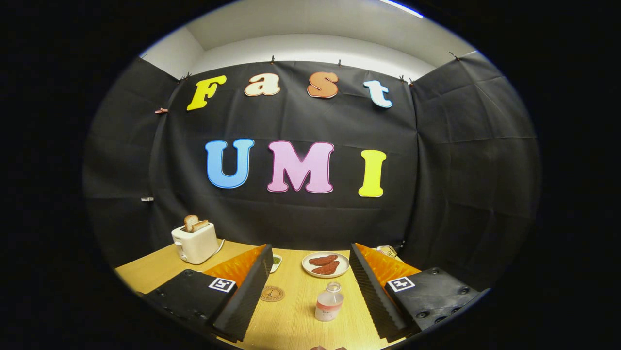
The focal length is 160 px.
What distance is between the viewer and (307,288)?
408 millimetres

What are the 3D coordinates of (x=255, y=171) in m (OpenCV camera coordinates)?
(-0.313, -0.058, 0.808)

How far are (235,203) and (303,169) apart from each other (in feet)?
1.445

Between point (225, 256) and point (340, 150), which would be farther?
point (340, 150)

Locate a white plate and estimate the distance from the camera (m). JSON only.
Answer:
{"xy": [325, 264], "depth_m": 0.566}

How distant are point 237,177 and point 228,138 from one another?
0.886 feet

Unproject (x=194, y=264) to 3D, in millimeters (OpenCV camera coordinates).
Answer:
(-508, 402, 433)

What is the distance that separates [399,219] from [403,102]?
96.3 centimetres

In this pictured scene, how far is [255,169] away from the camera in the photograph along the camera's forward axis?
807 millimetres

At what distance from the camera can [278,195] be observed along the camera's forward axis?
81.8 centimetres

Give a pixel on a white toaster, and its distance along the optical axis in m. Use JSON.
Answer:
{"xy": [195, 242], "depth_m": 0.446}

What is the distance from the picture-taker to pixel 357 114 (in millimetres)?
867

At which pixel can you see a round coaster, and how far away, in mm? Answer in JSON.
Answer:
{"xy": [272, 293], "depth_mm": 365}

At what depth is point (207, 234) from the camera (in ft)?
1.750

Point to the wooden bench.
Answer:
[291,316]

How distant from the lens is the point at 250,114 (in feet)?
2.642

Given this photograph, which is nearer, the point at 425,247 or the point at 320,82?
the point at 425,247

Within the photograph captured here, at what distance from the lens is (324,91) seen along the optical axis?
2.813ft

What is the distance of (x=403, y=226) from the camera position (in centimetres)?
88.9

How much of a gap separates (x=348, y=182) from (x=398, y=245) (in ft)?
2.039
